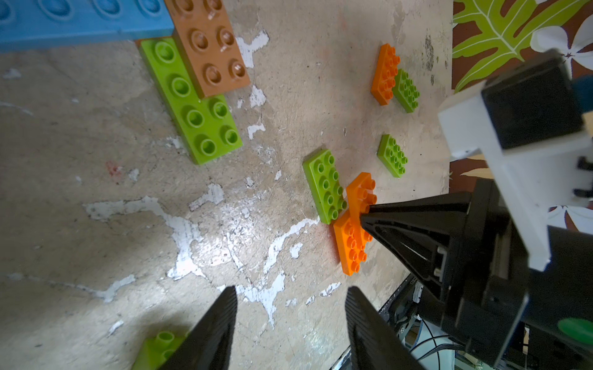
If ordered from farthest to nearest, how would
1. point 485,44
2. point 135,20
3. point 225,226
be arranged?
point 485,44 → point 225,226 → point 135,20

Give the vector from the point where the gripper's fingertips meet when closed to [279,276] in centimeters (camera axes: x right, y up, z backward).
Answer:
(-1.3, -2.7, -8.7)

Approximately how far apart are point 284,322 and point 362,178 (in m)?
0.145

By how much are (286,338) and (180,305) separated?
0.110 m

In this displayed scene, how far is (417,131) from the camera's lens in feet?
1.202

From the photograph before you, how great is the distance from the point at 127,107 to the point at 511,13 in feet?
2.360

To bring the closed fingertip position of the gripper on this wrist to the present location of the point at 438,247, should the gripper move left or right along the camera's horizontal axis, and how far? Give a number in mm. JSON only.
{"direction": "right", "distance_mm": 102}

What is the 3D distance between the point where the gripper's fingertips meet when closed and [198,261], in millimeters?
75

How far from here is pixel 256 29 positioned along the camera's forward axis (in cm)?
15.3

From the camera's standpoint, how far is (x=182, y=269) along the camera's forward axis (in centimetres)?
13.0

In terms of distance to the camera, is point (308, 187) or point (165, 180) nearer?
point (165, 180)

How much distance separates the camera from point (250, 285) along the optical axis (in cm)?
16.4

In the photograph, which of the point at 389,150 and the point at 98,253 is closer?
the point at 98,253

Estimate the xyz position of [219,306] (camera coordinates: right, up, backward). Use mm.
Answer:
(-28, -44, -79)

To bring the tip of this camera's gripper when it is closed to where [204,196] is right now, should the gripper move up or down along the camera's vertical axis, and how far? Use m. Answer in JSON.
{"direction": "up", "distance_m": 0.041}

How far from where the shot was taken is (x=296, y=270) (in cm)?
19.6

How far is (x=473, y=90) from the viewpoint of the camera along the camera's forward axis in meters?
0.105

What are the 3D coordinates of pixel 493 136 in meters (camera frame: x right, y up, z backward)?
(0.098, 0.021, -0.102)

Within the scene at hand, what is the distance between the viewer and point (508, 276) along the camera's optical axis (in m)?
0.101

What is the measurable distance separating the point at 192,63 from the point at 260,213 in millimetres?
102

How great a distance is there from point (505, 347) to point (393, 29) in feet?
1.090

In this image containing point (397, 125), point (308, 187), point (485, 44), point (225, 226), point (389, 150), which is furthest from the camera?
point (485, 44)

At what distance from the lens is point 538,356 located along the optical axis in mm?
258

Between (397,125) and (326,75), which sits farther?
(397,125)

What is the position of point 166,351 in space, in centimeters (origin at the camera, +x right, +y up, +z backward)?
(-6.7, -8.4, -10.9)

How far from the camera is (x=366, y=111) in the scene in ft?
0.836

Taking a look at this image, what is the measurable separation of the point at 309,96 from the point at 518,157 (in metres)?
0.146
